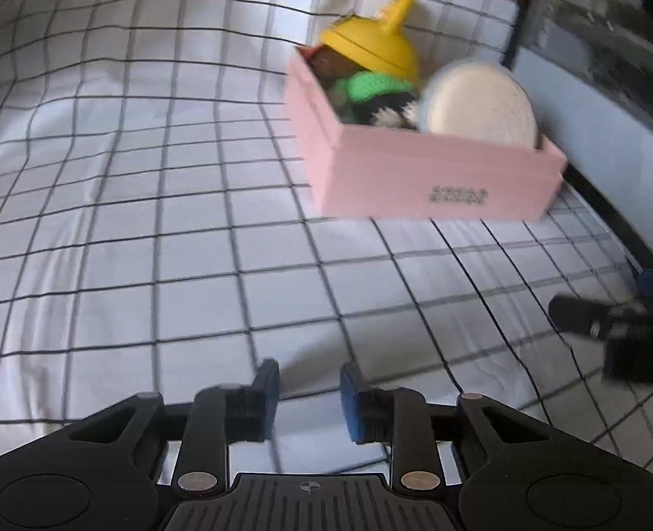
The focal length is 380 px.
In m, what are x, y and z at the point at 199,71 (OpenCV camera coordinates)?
(-0.121, -0.191, 0.320)

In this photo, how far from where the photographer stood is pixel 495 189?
23.9cm

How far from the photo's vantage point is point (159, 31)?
11.33 inches

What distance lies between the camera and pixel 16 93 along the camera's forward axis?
0.241 m

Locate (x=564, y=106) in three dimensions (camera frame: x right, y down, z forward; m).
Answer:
(0.251, -0.168, 0.314)

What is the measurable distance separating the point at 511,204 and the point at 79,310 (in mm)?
284

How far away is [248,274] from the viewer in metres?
0.191

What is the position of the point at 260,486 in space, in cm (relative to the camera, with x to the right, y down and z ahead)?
(-1.1, 3.8, 5.7)

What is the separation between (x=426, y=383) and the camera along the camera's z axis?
16.2 cm

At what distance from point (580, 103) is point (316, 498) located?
406 millimetres

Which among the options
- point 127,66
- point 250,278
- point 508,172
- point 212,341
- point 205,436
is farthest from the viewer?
point 127,66

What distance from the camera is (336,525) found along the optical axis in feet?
0.158

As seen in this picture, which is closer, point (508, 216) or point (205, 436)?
point (205, 436)

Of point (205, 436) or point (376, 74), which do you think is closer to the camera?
point (205, 436)

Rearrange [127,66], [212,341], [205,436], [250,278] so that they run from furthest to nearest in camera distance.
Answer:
[127,66] > [250,278] > [212,341] > [205,436]

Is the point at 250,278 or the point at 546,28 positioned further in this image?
the point at 546,28

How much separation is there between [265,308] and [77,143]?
233mm

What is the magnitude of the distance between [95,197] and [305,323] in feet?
0.539

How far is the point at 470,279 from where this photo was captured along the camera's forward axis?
217mm

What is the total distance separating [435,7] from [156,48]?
0.288 metres

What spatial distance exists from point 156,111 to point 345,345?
28.1 centimetres

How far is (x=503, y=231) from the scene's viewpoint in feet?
0.844

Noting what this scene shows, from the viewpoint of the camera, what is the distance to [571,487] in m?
0.049
